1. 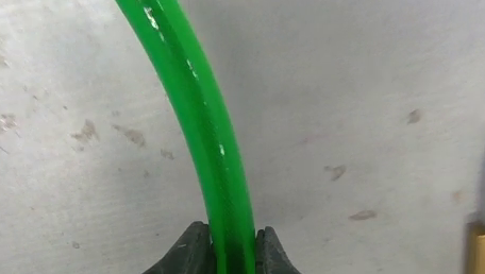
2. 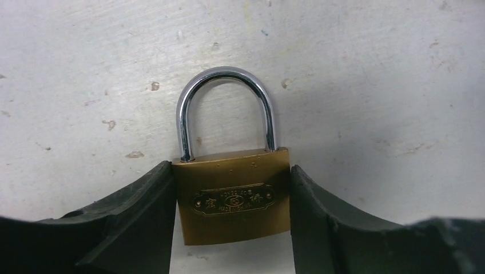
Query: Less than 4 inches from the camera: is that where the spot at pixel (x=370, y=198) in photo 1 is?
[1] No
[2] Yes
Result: 1
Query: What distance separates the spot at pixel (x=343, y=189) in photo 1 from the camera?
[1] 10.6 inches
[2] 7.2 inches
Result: 2
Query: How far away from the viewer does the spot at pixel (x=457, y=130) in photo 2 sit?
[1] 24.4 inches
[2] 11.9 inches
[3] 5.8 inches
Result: 3
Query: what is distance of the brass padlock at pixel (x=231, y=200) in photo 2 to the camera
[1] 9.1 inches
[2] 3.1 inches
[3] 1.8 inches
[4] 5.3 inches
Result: 4
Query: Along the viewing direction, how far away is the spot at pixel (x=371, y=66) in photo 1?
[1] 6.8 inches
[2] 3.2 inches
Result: 1
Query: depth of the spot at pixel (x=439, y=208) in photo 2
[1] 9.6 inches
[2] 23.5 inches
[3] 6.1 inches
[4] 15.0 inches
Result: 3
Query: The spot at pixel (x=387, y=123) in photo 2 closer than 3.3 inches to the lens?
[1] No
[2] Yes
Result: 1
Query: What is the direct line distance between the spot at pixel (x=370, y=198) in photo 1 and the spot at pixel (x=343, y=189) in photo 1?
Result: 0.5 inches.
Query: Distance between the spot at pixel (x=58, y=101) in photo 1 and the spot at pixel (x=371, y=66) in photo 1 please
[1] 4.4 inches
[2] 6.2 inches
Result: 1
